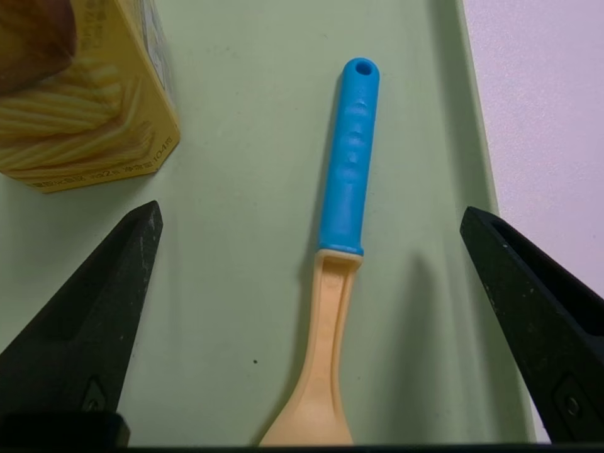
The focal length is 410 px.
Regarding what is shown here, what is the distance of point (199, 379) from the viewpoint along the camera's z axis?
0.131 meters

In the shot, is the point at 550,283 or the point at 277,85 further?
the point at 277,85

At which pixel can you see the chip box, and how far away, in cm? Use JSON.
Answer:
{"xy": [26, 95], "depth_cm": 7.8}

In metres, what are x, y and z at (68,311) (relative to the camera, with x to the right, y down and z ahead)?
(-0.046, 0.017, 0.077)

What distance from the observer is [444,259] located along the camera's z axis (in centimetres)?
14.9

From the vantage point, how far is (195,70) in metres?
0.150

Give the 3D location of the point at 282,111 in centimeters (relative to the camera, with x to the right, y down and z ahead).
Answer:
(-0.7, -4.3, 15.1)

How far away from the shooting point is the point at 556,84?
0.170m

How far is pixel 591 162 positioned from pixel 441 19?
8.3 cm

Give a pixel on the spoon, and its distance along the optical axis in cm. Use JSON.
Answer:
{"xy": [343, 208], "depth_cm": 13.2}

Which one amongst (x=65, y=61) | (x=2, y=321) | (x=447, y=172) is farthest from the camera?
(x=447, y=172)

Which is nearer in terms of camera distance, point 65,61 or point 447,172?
point 65,61

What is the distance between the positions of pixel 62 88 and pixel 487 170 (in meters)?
0.141

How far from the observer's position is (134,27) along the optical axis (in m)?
0.086

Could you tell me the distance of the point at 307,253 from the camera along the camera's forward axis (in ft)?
0.469

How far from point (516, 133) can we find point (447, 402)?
4.17 inches

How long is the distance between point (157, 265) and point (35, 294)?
41 mm

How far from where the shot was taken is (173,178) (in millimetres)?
142

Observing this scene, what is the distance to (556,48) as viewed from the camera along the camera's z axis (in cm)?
17.3
